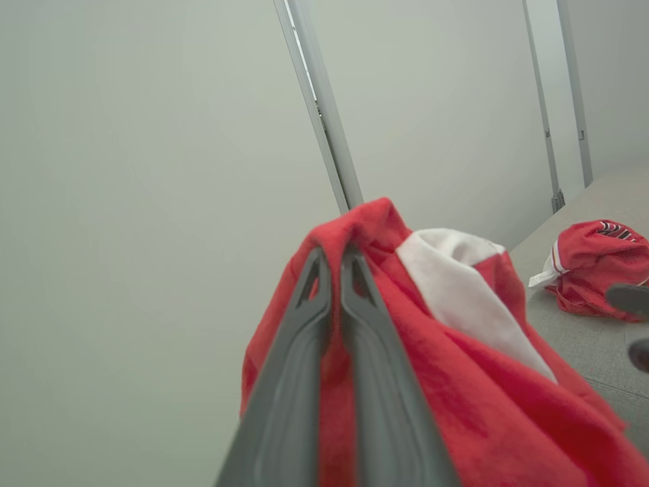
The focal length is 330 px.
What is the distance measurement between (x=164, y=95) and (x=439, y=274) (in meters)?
0.592

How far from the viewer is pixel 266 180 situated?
650 millimetres

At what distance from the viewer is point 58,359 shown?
48.9cm

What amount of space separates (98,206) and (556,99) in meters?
1.462

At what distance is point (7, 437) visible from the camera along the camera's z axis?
18.06 inches

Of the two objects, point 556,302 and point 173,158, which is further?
point 173,158

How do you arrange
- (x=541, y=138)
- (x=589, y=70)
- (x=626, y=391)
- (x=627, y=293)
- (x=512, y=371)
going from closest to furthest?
(x=512, y=371) → (x=627, y=293) → (x=626, y=391) → (x=589, y=70) → (x=541, y=138)

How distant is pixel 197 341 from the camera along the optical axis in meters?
0.598

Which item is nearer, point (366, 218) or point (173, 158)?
point (366, 218)

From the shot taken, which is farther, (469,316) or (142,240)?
(142,240)

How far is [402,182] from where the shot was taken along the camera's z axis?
86.1 centimetres

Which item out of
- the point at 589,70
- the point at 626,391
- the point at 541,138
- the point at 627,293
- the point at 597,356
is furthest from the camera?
the point at 541,138

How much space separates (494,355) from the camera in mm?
88

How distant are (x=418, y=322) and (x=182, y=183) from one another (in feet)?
1.842

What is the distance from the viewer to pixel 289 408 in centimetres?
5.8

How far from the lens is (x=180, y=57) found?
552mm

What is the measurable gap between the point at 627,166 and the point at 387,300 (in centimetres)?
122.0

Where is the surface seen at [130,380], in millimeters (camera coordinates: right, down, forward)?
(-310, 220, 543)

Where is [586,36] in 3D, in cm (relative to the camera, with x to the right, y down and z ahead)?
(86.1, -68.3, 97.6)

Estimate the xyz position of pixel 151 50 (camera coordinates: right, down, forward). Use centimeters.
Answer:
(-27.9, -31.2, 52.8)

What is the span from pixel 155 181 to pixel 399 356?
57.2 cm

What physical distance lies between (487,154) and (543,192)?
18.03 inches

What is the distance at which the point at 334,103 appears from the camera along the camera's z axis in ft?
2.388
